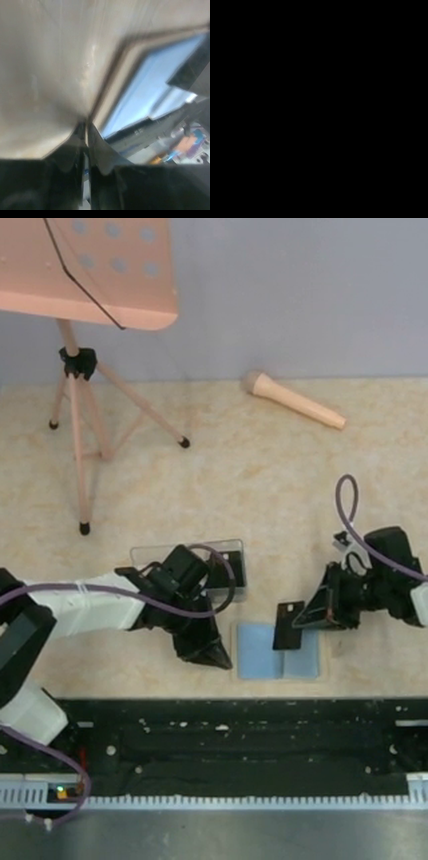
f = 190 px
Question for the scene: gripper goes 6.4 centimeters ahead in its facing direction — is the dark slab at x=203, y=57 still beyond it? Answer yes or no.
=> no
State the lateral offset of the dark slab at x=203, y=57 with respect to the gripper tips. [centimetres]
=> 9.4 centimeters to the right
